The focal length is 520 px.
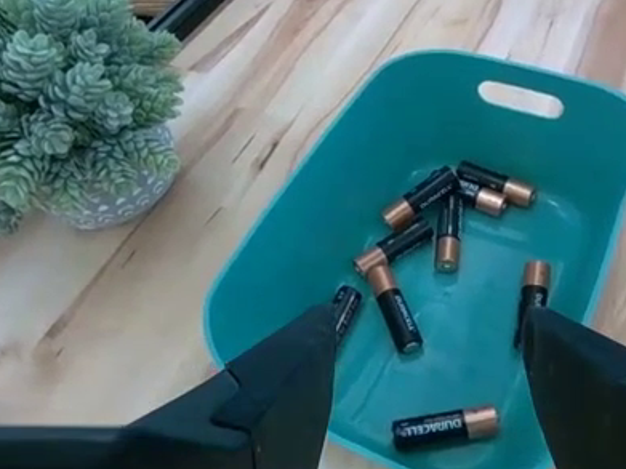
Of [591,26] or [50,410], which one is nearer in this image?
[50,410]

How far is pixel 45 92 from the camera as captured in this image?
0.265m

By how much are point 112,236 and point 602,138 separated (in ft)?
0.988

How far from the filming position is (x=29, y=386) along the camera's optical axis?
0.304 m

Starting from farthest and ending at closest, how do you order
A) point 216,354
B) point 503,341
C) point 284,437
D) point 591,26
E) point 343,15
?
1. point 343,15
2. point 591,26
3. point 503,341
4. point 216,354
5. point 284,437

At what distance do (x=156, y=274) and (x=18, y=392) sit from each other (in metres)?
0.094

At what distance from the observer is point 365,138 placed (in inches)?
11.14

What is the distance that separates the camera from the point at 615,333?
0.247m

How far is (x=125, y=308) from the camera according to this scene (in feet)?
1.055

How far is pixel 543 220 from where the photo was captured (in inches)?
11.43

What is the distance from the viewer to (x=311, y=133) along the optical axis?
37.7 cm

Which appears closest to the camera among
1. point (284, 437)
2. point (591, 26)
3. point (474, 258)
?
point (284, 437)

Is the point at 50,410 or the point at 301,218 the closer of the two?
the point at 301,218

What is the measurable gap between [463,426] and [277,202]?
13.1 cm

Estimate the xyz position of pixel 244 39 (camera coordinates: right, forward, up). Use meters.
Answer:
(-0.057, 0.460, 0.167)

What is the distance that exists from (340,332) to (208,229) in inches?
4.82

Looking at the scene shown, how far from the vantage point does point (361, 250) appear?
0.302 metres

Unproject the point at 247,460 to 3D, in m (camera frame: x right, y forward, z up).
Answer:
(-0.007, 0.058, -0.025)

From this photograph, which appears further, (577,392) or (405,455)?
(405,455)

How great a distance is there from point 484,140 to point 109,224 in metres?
0.237

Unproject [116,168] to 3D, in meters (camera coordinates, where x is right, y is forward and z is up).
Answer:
(-0.101, 0.287, 0.034)

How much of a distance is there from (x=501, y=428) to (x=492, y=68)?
18.4 centimetres

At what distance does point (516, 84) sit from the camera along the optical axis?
265mm
